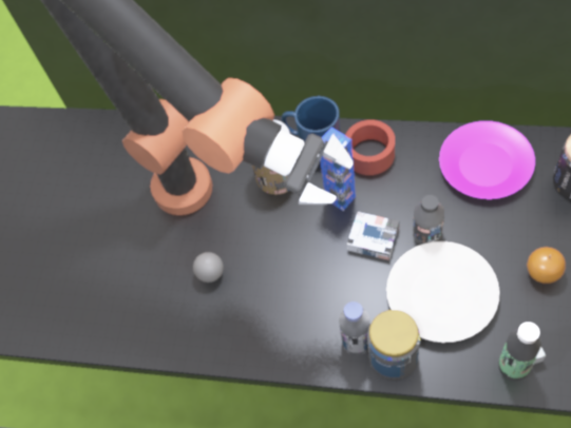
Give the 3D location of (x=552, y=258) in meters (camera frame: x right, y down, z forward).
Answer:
(0.467, 0.078, 1.346)

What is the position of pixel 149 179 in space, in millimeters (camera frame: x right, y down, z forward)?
(-283, -71, 1608)

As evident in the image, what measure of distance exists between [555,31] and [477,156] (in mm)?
386

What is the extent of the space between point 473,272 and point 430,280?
79 millimetres

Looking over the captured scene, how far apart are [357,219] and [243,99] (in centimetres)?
45.5

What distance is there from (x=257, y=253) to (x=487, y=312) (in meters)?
0.44

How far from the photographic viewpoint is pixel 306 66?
75.30 inches

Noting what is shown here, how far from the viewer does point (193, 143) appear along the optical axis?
1.12 meters

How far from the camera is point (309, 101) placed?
5.033 ft

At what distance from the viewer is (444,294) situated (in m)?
1.40

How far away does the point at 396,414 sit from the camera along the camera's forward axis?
223.3cm

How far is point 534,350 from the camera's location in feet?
3.94

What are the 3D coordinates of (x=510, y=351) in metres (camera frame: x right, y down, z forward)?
(0.358, 0.219, 1.219)

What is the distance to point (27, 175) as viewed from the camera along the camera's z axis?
1.65m

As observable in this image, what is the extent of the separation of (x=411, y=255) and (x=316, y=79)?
686 millimetres

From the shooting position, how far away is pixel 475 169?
1.52m

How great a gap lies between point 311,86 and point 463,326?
0.85 metres

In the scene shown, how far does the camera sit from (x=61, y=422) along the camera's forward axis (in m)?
2.34
